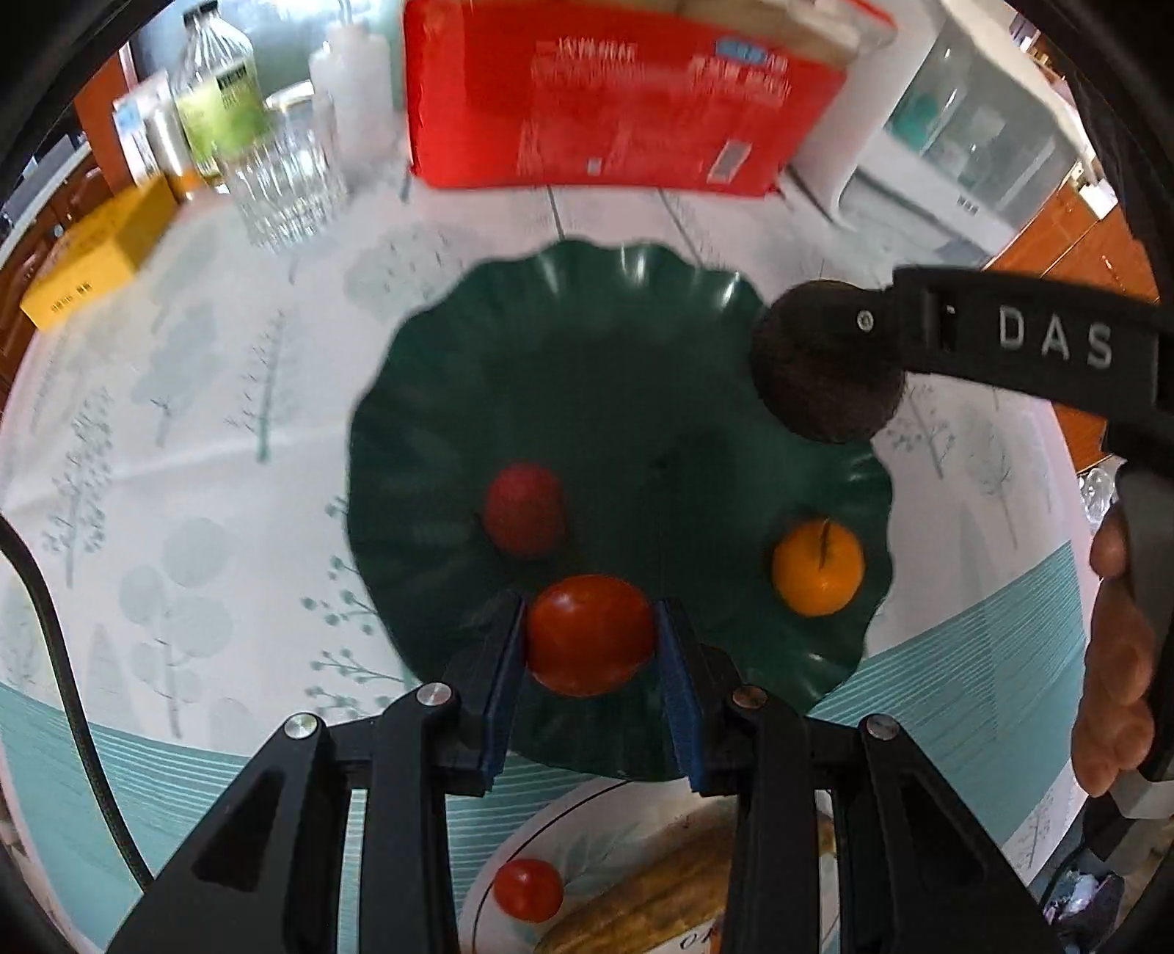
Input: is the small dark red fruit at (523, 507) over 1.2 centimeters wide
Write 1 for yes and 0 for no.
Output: 1
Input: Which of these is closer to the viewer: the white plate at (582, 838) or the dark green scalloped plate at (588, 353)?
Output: white plate
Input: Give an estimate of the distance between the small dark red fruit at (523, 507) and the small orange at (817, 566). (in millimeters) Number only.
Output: 112
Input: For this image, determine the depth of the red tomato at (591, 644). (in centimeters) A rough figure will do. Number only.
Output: 11
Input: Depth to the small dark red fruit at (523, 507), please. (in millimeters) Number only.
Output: 147
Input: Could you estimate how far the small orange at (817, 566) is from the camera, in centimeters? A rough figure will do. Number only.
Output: 16
